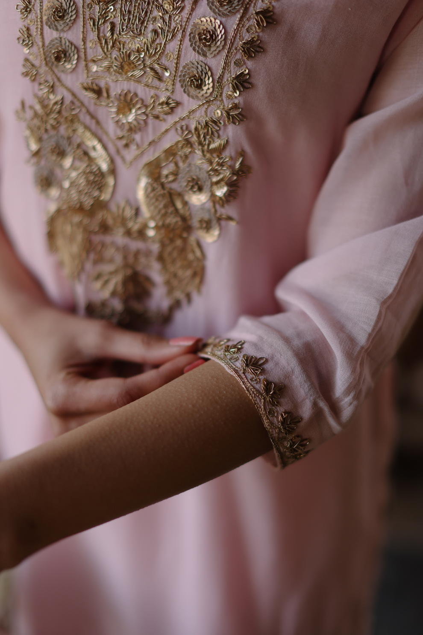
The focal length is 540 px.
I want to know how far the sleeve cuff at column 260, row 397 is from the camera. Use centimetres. roughly 39.5 centimeters
